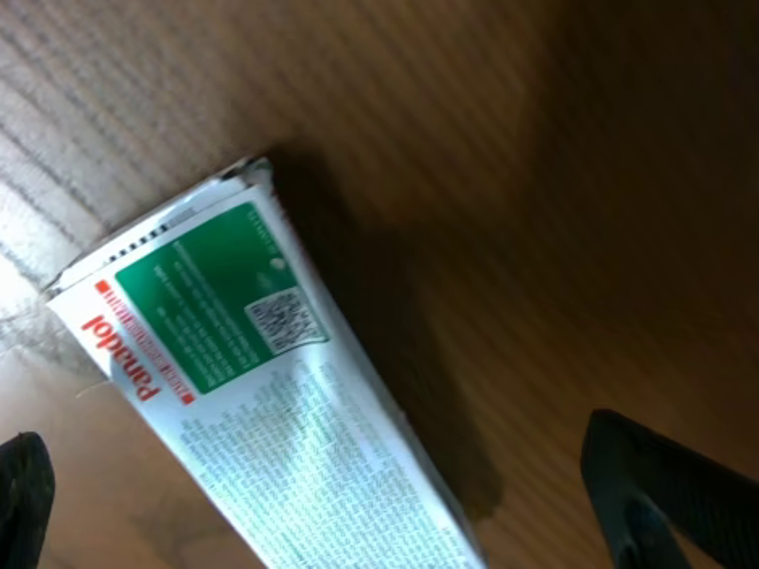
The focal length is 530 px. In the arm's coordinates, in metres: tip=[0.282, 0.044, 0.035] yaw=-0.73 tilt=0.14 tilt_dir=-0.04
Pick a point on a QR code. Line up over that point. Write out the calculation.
QR code: pixel (281, 312)
Going straight down, the gripper lands at: (291, 394)
Gap right in the picture ≈ -0.002 m
Gap up in the picture ≈ 0.021 m
Picture right, in the arm's axes = (cos(yaw), sin(yaw)) = (cos(-0.73), sin(-0.73)) = (0.745, -0.667)
Picture up, in the arm's axes = (-sin(yaw), cos(yaw)) = (0.667, 0.745)
Move = gap right · picture right + gap up · picture up = -0.002 · (0.745, -0.667) + 0.021 · (0.667, 0.745) = (0.013, 0.017) m
New position = tip + move = (0.282, 0.044) + (0.013, 0.017) = (0.295, 0.061) m
Distance to move = √(0.013² + 0.017²) = 0.021 m
Lined up before moving (within 0.02 m)? 0.021 ≥ 0.02, so no
